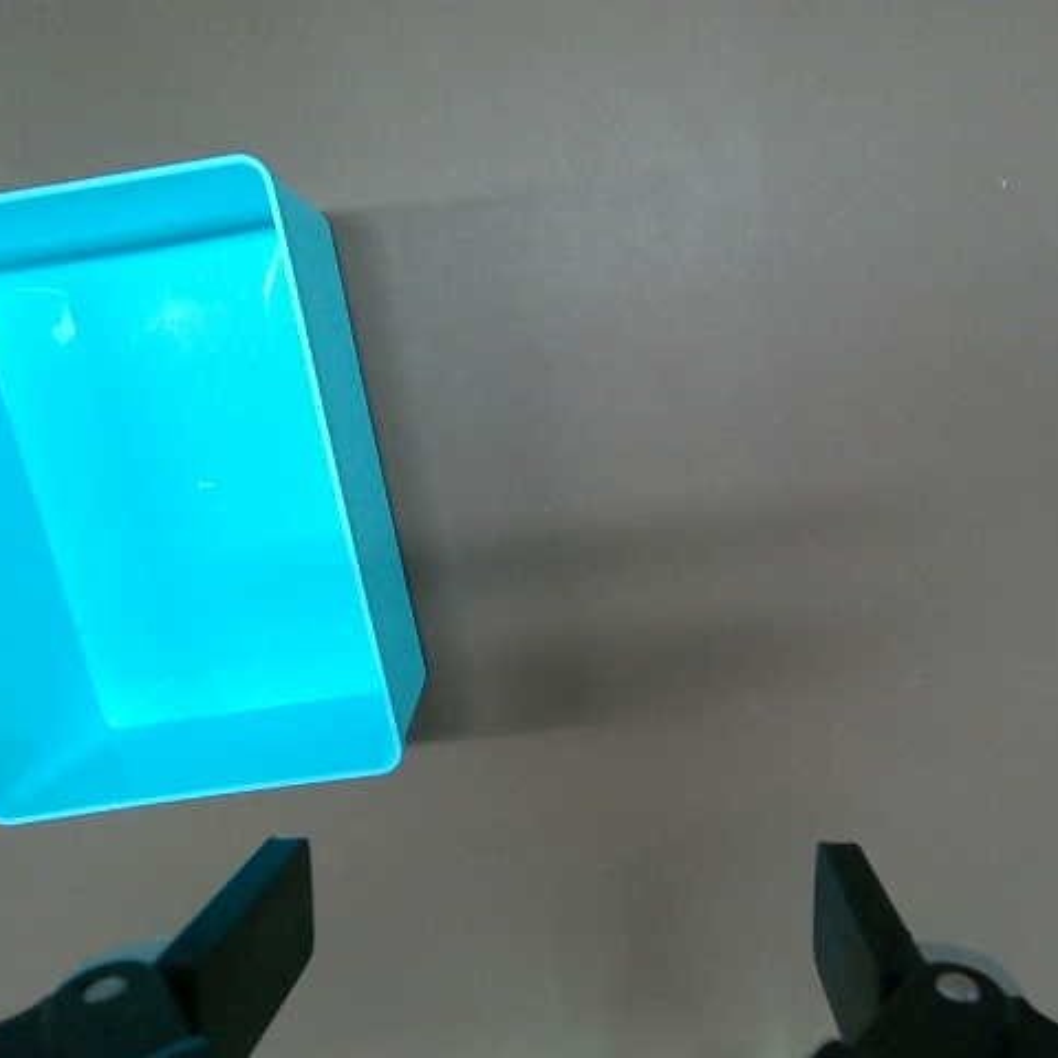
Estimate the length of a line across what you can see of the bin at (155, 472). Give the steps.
Physical span ≈ 32.0 cm
Opposite edges: (93, 180), (192, 796)
Span in pixels = √((192 − 93)² + (796 − 180)²) = 624 px
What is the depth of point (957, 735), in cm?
56.7
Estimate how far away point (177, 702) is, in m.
0.563
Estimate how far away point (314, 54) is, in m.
0.474
